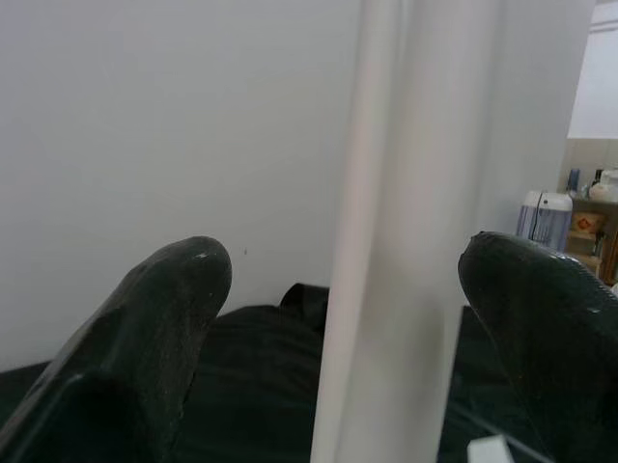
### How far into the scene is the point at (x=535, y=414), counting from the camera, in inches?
2.9 in from the camera.

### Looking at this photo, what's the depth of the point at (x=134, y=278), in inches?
The depth is 2.8 in.

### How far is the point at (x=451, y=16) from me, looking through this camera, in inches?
The depth is 4.3 in.

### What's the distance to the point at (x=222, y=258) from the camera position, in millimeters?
Looks like 96 mm.

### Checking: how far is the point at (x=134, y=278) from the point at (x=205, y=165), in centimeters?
About 49.9 cm apart.

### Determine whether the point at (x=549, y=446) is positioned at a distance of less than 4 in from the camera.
yes

